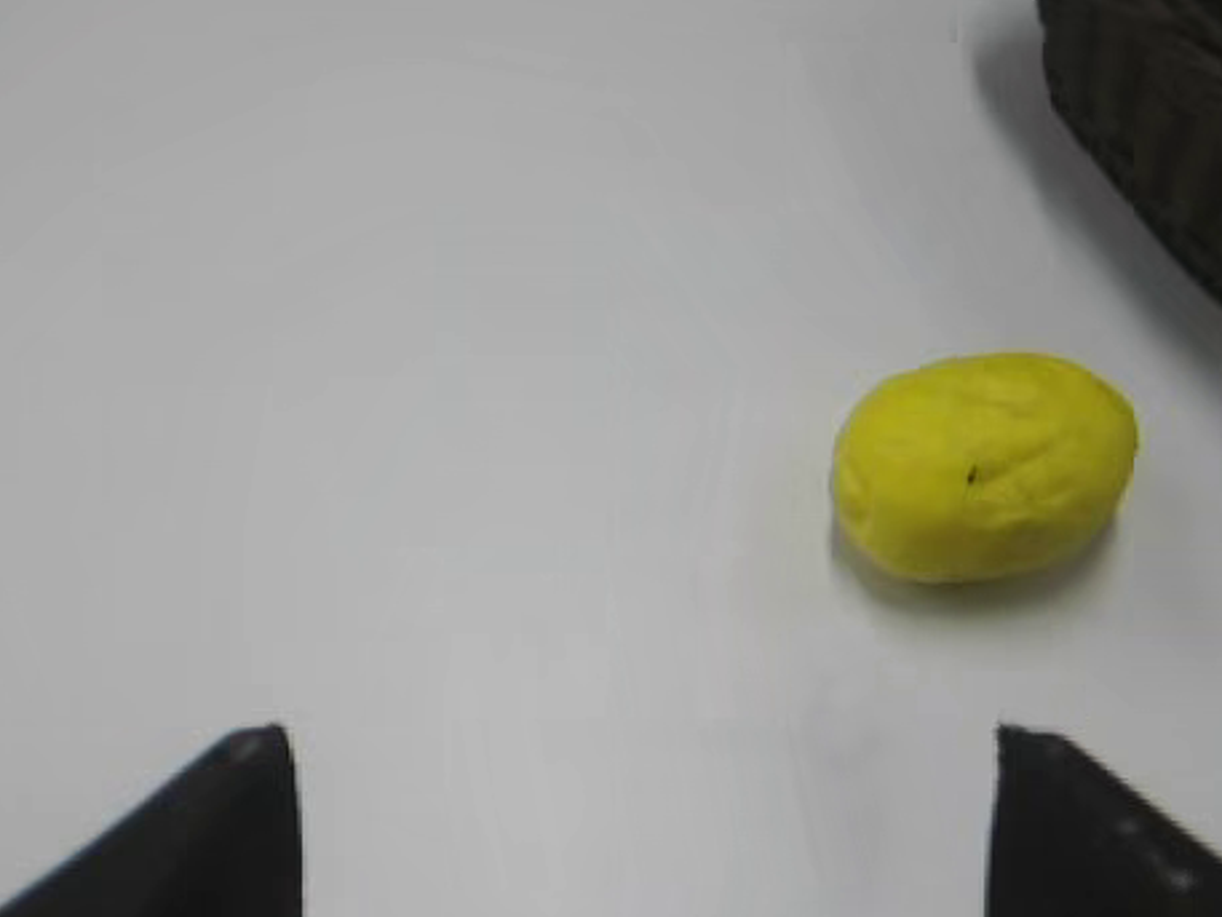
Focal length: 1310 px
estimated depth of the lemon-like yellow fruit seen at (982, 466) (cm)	33.6
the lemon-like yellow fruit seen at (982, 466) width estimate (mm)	79
